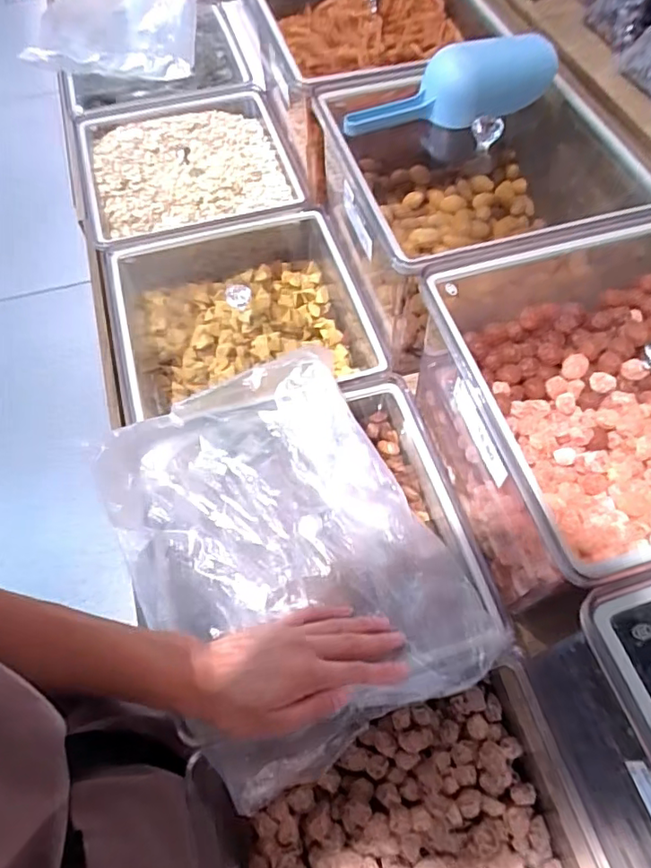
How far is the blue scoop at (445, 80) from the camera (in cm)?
60.9
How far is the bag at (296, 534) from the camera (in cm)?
51.6
